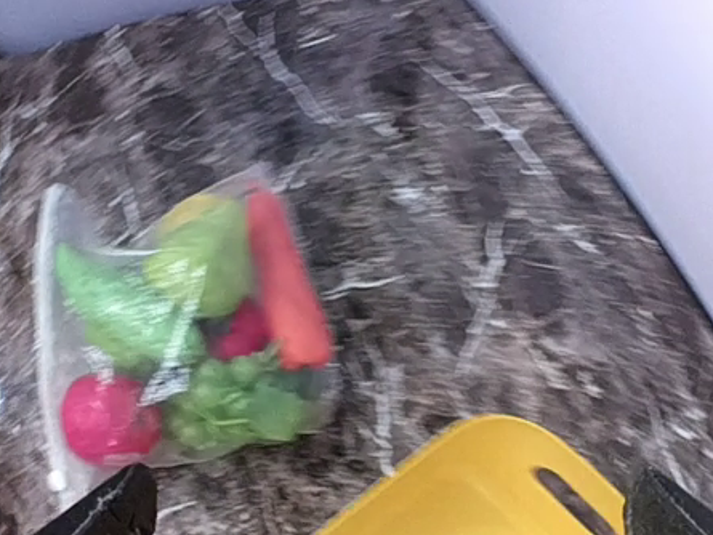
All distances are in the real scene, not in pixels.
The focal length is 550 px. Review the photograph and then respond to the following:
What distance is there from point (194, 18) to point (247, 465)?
0.580 meters

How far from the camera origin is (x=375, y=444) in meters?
0.425

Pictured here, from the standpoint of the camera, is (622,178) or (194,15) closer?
(622,178)

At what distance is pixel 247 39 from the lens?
66.1 cm

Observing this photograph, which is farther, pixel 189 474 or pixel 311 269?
pixel 311 269

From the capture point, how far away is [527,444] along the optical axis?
33.6 cm

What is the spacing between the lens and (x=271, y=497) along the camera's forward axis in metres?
0.397

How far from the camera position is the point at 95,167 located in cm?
53.9

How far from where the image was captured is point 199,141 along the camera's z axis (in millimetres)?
565

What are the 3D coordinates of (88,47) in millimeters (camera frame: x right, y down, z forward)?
(-365, -288, 638)

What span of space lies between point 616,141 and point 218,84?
19.08 inches

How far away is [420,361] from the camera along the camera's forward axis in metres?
0.465

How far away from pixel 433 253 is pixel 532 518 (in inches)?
10.16

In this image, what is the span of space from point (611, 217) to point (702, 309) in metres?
0.149

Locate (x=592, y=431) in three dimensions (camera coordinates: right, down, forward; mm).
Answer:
(205, 148, 440)

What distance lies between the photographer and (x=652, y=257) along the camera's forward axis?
0.540 meters

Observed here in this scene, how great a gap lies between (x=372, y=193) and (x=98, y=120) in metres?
0.329

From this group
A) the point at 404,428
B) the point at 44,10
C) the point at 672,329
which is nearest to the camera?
the point at 404,428

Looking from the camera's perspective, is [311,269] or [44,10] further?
[44,10]

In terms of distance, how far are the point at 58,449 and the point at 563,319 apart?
447mm

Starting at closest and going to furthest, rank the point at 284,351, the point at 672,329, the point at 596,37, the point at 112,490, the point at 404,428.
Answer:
the point at 112,490 → the point at 284,351 → the point at 404,428 → the point at 672,329 → the point at 596,37

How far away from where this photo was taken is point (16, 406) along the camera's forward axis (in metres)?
0.406

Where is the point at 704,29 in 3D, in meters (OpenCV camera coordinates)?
(0.344, -0.232, 0.431)
